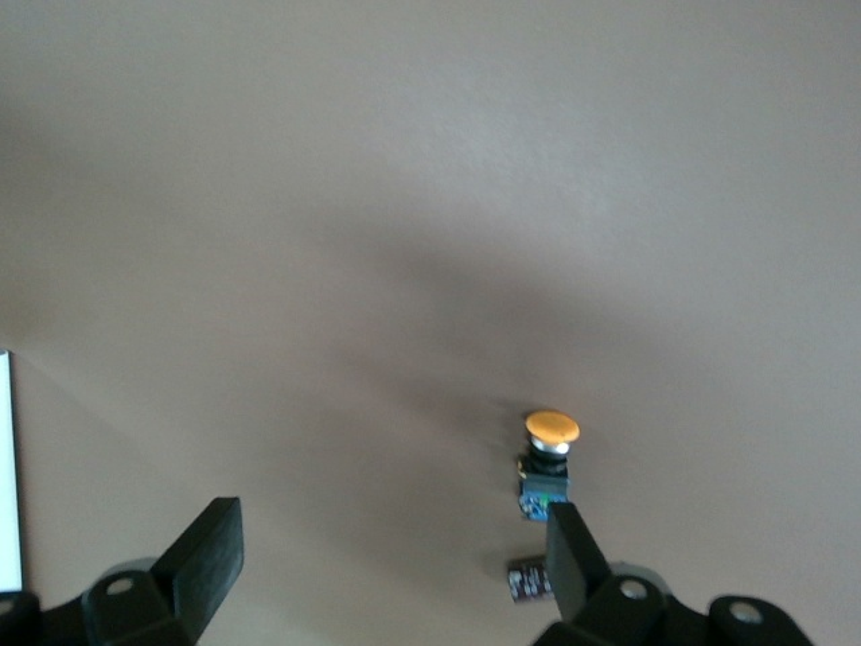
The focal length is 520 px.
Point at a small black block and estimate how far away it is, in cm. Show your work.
Location: (528, 580)
Edge pixels: (524, 558), (532, 599)
Size in the image = √((532 − 524)² + (599 − 558)²) = 42 px
Physical size ≈ 3.2 cm
Distance from the camera = focal length × physical size ÷ size in the image = 520 × 3.2 ÷ 42 = 39.6 cm
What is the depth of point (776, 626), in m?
0.09
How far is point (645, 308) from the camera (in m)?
0.38
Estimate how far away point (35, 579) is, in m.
0.52
